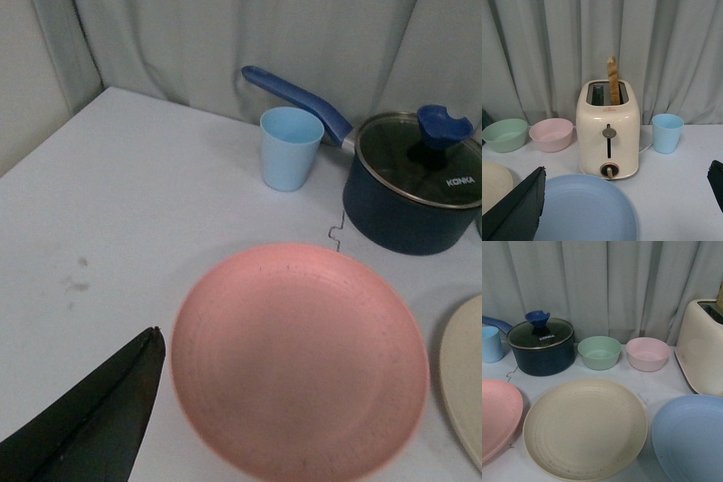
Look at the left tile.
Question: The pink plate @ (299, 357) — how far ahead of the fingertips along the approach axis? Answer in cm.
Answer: 19.0 cm forward.

